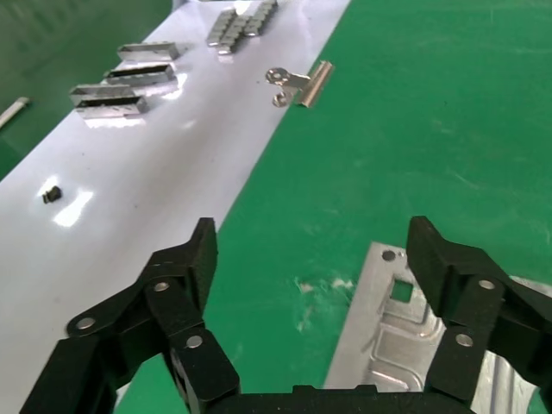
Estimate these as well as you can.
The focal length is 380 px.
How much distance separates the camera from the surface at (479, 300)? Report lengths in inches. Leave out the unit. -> 4
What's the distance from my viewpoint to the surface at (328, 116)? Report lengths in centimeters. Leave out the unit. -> 35
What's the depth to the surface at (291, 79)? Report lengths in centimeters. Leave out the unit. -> 40
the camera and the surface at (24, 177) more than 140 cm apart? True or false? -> False
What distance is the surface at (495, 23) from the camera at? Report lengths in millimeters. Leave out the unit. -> 396
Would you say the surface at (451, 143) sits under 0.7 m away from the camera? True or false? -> True
